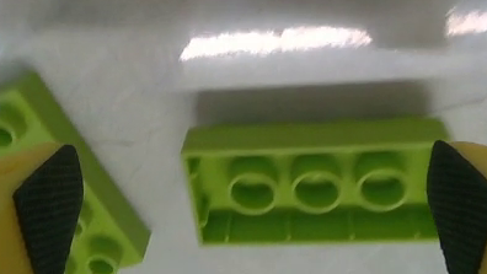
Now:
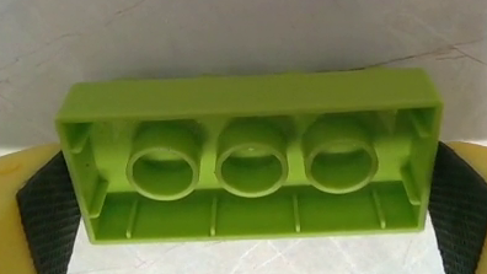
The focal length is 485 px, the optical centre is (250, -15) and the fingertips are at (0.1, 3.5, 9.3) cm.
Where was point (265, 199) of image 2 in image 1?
[327, 215]
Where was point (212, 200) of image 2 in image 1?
[287, 216]
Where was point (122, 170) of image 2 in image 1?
[222, 191]
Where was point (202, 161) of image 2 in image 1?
[280, 186]
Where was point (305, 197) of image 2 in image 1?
[358, 214]
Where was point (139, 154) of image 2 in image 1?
[235, 179]
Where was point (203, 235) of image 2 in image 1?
[282, 241]
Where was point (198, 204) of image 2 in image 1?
[277, 219]
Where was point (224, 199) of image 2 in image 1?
[297, 215]
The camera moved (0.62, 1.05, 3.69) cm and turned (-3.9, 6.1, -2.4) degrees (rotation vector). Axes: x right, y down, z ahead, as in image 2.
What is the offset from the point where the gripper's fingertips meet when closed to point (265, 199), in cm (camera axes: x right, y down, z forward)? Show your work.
Same point in image 1: (327, 215)
Lens distortion: small
Without the rotation = (327, 215) rotated by (3.9, -6.1, 2.4) degrees = (265, 176)
Disparity in y = 176 - 199 = -23 px
Pixels from centre = 176 - (-15) = 191 px
Depth = (focal length × move down - pixels from centre × move ahead) / disparity = (485 × 1.05 - 191 × 3.69) / (-23) = (509.25 - 704.79) / (-23) = -195.54 / (-23) = 8.5 cm
Right of the camera = (x - centre x) × depth / focal length = (265 - 250) × 8.5 / 485 = 0.3 cm
Down from the camera = (y - centre y) × depth / focal length = (199 - (-15)) × 8.5 / 485 = 3.8 cm
Offset = (right, down, depth) - fingertips = (0.3, 3.8, 8.5) - (0.1, 3.5, 9.3) = (0.2, 0.3, -0.8) cm
Would closing now pinch that exact spot? yes
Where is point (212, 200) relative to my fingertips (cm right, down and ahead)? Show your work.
Same point in image 1: (287, 216)
Lens distortion: small
Without the rotation = (287, 216) rotated by (3.9, -6.1, 2.4) degrees = (226, 177)
Disparity in y = 177 - 200 = -23 px
Pixels from centre = 177 - (-15) = 192 px
Depth = (focal length × move down - pixels from centre × move ahead) / disparity = (485 × 1.05 - 192 × 3.69) / (-23) = (509.25 - 708.48) / (-23) = -199.23 / (-23) = 8.7 cm
Right of the camera = (x - centre x) × depth / focal length = (212 - 250) × 8.7 / 485 = -0.7 cm
Down from the camera = (y - centre y) × depth / focal length = (200 - (-15)) × 8.7 / 485 = 3.9 cm
Offset = (right, down, depth) - fingertips = (-0.7, 3.9, 8.7) - (0.1, 3.5, 9.3) = (-0.8, 0.4, -0.6) cm
Would closing now pinch that exact spot? yes
